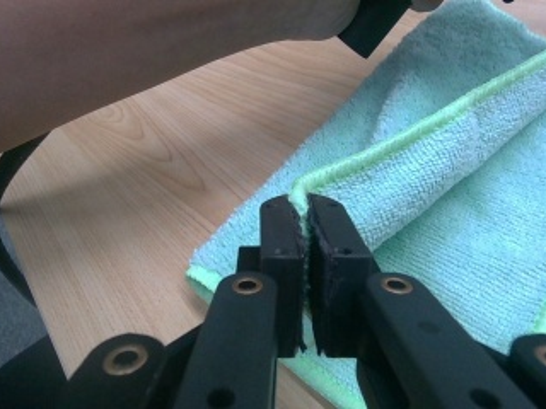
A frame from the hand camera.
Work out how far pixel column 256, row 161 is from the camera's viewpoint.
About 215 mm.
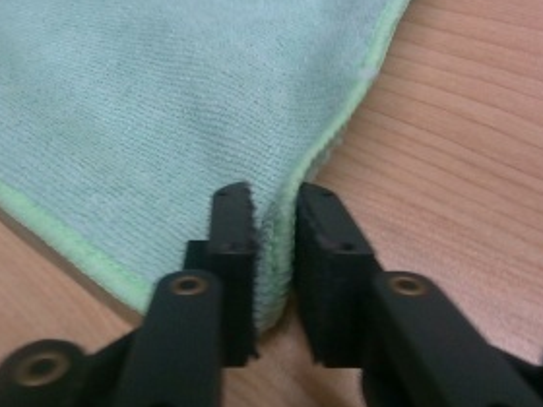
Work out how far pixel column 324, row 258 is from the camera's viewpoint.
About 75 mm.
